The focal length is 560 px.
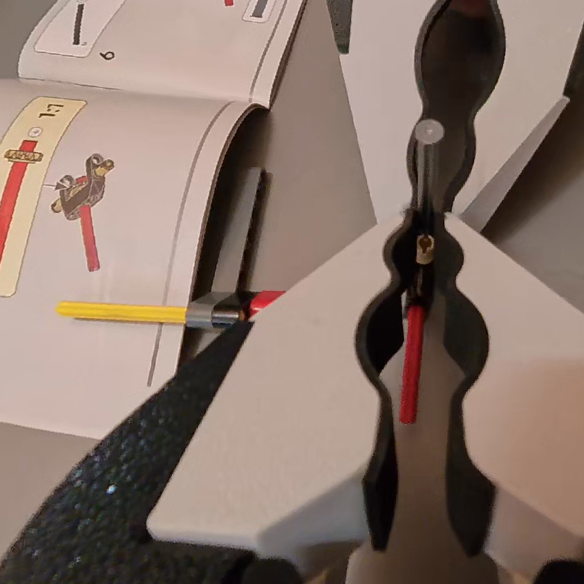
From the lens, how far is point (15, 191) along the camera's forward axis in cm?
20.4

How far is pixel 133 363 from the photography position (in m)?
0.19

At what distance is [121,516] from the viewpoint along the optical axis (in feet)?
0.24

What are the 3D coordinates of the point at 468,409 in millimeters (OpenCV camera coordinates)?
(26, 17, 77)

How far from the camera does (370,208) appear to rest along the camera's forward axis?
0.20m

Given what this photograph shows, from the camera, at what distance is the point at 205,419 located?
0.08m

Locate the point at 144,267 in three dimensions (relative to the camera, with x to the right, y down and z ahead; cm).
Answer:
(-4.2, -0.8, 18.8)

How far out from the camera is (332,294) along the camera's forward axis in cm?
10.5

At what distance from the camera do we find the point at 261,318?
0.332 feet

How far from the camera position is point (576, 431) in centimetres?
7.0

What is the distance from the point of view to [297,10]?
0.781 feet
